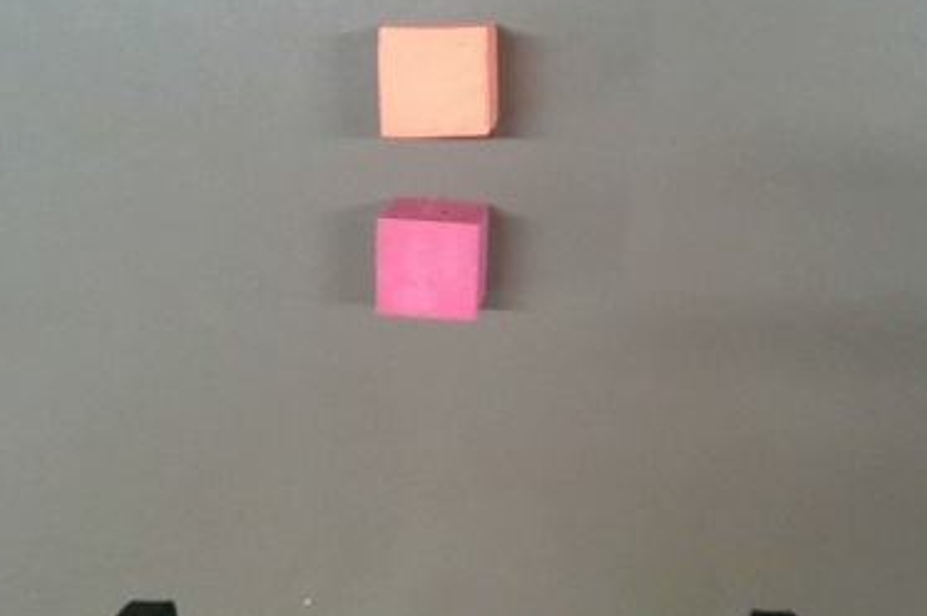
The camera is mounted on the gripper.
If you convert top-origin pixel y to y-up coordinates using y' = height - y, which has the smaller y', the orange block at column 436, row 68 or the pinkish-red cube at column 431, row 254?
the pinkish-red cube
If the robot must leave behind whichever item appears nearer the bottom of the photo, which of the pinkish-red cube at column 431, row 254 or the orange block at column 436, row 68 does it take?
the orange block
